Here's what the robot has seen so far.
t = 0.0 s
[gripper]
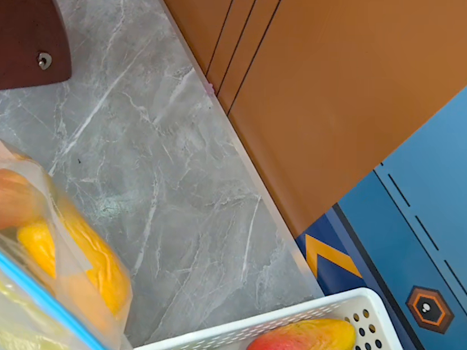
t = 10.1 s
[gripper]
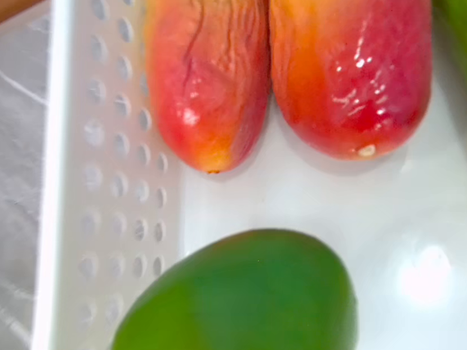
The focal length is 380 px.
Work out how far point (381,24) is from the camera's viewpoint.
13.3 cm.

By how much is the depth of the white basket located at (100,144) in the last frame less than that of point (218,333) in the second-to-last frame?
17.3 cm.

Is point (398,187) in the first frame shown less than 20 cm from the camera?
Nope.

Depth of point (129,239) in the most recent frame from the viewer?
14.9 cm.

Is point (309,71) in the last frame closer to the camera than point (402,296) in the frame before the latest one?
Yep.

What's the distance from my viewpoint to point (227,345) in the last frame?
6.5 cm.

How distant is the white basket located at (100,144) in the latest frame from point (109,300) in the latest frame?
5.4 cm.

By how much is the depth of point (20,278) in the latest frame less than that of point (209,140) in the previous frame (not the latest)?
29.9 cm.

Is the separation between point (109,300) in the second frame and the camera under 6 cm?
Nope.

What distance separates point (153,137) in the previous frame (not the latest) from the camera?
49.6 cm.

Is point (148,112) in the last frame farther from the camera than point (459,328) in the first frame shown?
Nope.

